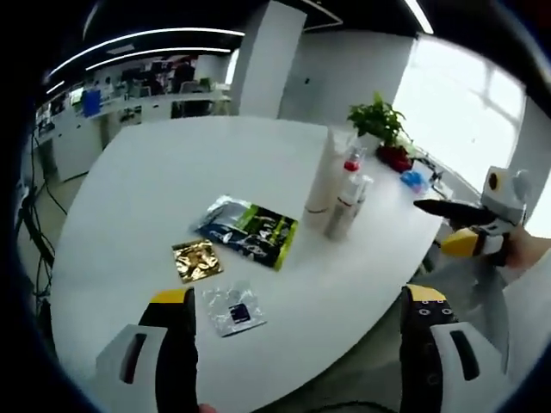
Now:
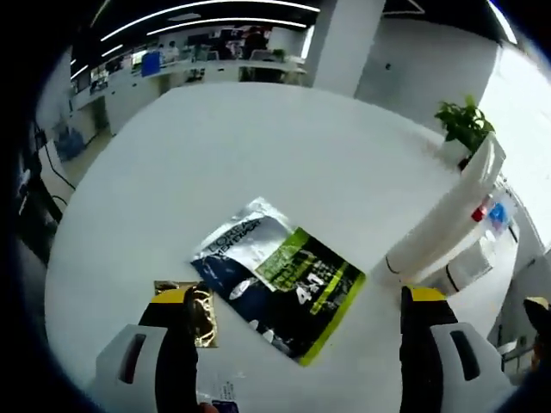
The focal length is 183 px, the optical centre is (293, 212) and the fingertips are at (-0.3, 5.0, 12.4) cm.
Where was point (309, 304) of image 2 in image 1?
[268, 237]
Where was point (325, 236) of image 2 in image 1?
[267, 206]
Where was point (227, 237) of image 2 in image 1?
[212, 215]
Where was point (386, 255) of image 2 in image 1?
[306, 205]
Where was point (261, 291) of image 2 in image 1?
[240, 235]
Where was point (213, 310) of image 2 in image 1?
[215, 250]
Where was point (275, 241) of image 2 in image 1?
[240, 213]
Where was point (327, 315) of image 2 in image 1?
[280, 242]
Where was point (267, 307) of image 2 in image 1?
[245, 243]
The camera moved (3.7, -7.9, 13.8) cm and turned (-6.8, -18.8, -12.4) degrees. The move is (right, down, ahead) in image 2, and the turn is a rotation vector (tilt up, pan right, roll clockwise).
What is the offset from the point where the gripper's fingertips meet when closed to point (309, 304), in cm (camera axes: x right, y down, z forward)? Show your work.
In image 1: (268, 237)
Lens distortion: too large to triangulate
Estimated depth ≈ 15.5 cm
Right of the camera ≈ 1.5 cm
Down from the camera ≈ 8.6 cm
From the fingertips = (right, down, depth) − fingertips = (1.5, 8.6, 15.5) − (-0.3, 5.0, 12.4) = (1.8, 3.6, 3.1) cm
If I closed now, would that point be between the fingertips? no
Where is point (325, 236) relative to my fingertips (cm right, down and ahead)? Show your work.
In image 1: (267, 206)
Lens distortion: small
Corrected for the turn = (267, 206) rotated by (6.8, 18.8, 12.4) degrees = (332, 185)
Disparity in y = 185 − 236 = -51 px
Pixels from centre = 185 − 212 = -27 px
Depth = (focal length × move down − pixels from centre × move ahead) / disparity = (183 × (-7.9) − (-27) × 13.8) / (-51) = (-1445.7 − (-372.6)) / (-51) = -1073.1 / (-51) = 21.0 cm
Right of the camera = (x − centre x) × depth / focal length = (325 − 293) × 21.0 / 183 = 3.7 cm
Down from the camera = (y − centre y) × depth / focal length = (236 − 212) × 21.0 / 183 = 2.8 cm
From the fingertips = (right, down, depth) − fingertips = (3.7, 2.8, 21.0) − (-0.3, 5.0, 12.4) = (4.0, -2.2, 8.6) cm
If I closed now, would that point be between the fingertips? no
